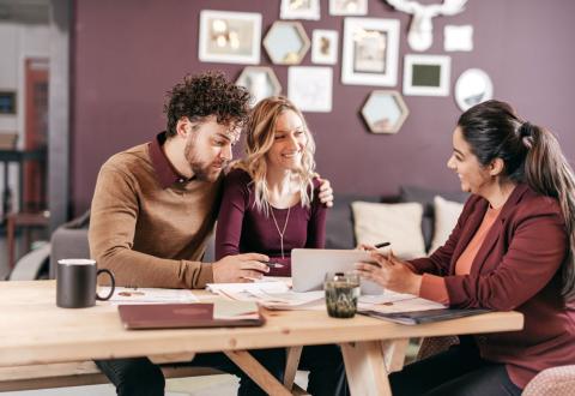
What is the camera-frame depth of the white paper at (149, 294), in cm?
177.7
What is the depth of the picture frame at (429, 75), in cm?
490.2
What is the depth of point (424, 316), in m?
1.637
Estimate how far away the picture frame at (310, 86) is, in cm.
469.5
